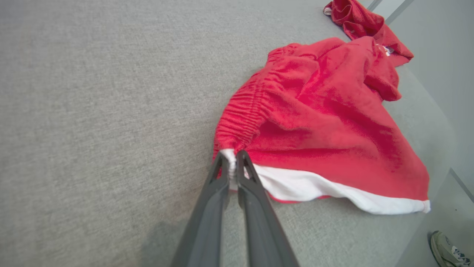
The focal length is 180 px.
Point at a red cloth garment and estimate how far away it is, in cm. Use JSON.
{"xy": [308, 121], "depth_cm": 13.7}
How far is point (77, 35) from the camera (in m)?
0.149
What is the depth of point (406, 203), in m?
0.184
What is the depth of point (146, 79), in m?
0.148
